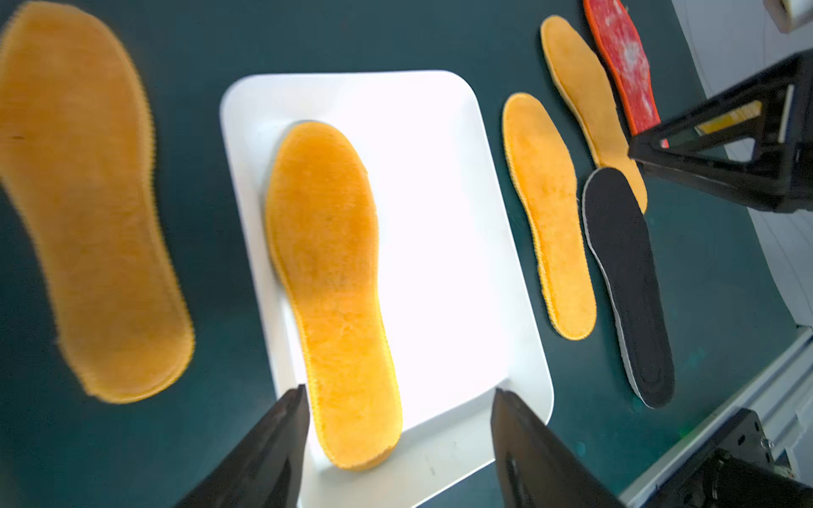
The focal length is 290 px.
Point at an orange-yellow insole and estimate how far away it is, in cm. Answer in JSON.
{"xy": [540, 164], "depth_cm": 28.9}
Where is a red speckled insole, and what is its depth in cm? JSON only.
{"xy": [614, 30], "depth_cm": 35.4}
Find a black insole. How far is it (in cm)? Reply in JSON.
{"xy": [616, 231], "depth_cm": 30.9}
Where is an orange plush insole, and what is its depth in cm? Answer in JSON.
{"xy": [320, 207], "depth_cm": 20.8}
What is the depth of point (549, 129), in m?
0.303
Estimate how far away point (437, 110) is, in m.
0.252
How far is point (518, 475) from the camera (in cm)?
7.9
